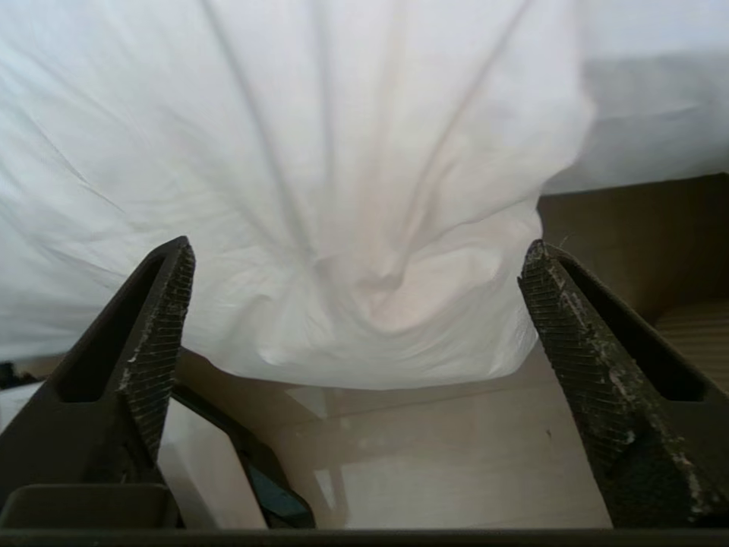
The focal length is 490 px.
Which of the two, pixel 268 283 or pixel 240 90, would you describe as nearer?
pixel 240 90

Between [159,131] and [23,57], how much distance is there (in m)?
0.072

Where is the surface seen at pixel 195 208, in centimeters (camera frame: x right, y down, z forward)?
(-8.8, -3.4, 24.8)

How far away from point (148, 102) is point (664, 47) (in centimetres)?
30.6

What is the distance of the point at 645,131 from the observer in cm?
39.0

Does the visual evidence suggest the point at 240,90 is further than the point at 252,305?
No

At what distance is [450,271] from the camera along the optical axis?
0.288 meters

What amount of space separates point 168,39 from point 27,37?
0.071 metres

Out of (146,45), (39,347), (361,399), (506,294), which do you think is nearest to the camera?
(146,45)

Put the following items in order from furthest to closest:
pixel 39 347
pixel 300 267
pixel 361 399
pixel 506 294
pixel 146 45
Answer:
pixel 361 399 > pixel 39 347 > pixel 506 294 > pixel 300 267 > pixel 146 45

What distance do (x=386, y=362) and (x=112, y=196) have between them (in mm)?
197

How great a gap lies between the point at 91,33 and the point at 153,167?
63 millimetres

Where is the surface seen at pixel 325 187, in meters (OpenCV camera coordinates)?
(-0.019, -0.040, 0.230)

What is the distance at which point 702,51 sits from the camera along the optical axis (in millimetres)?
322

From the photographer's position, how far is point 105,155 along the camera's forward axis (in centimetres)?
23.3

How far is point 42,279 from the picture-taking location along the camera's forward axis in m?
0.340

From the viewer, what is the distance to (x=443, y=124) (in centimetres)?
21.7

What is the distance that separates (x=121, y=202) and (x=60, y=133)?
0.043m

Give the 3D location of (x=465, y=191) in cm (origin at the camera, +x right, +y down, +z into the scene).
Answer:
(4.7, -3.9, 24.0)

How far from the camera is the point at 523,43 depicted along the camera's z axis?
0.215 meters

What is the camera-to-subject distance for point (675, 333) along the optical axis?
2.737 feet

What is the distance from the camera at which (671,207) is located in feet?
3.051

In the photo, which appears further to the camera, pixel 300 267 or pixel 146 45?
pixel 300 267
